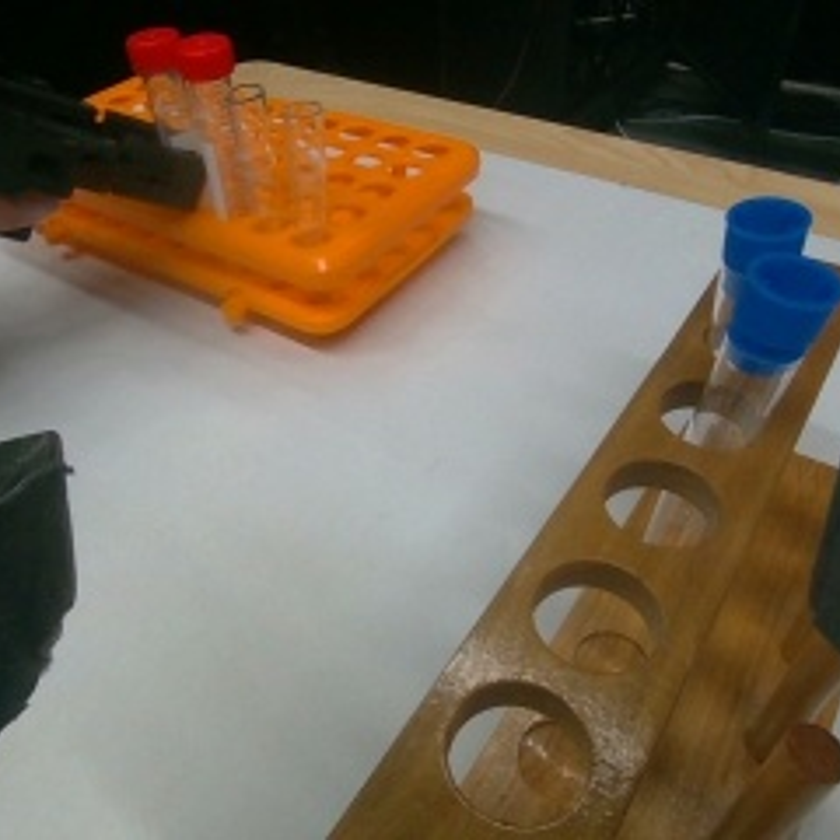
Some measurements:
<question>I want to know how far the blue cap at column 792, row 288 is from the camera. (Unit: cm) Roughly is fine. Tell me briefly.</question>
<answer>The depth of the blue cap at column 792, row 288 is 14 cm.</answer>
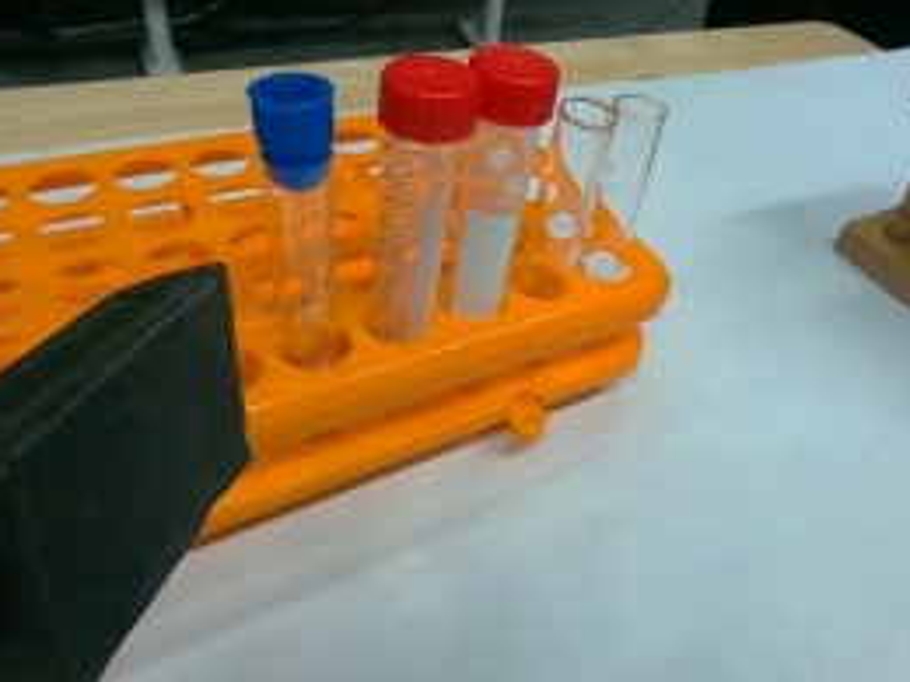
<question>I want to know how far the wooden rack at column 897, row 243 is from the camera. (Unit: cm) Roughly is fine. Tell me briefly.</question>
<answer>The depth of the wooden rack at column 897, row 243 is 33 cm.</answer>
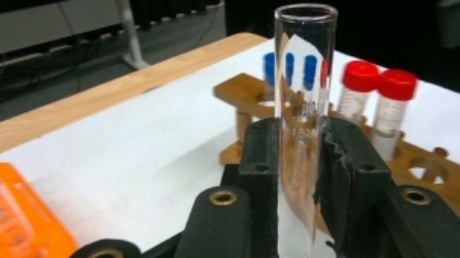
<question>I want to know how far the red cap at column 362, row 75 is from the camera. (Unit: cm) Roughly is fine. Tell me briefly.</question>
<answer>The depth of the red cap at column 362, row 75 is 19 cm.</answer>
